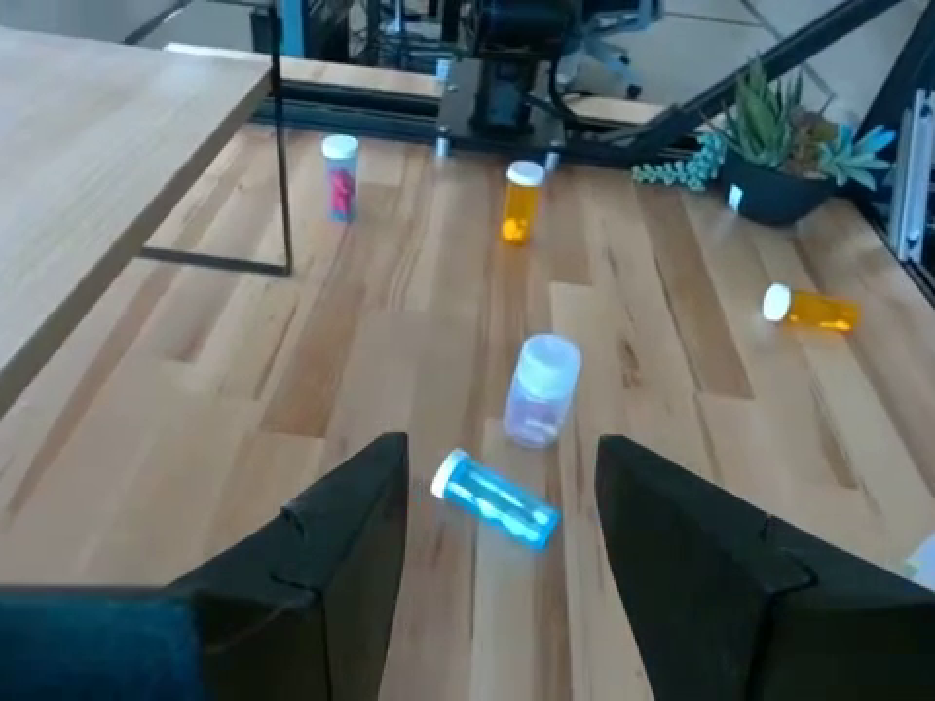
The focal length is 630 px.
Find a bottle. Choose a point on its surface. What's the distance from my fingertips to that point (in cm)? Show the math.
Where the fingertips would meet: at (514, 466), depth: about 11.0 cm
Bottle: at (466, 483), depth: about 31.9 cm
Ahead = object depth - fingertip depth = 31.9 - 11.0 = 20.9 cm
Right of the fingertips: about -0.5 cm
Down from the fingertips: about 4.6 cm
Distance = sqrt(ahead^2 + right^2 + down^2) = sqrt(20.9^2 + (-0.5)^2 + 4.6^2) = 21.4 cm
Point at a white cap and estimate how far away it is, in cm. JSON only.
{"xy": [526, 174], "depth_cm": 48.3}
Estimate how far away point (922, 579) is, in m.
0.314
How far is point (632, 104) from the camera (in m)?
0.720
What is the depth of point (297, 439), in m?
0.352
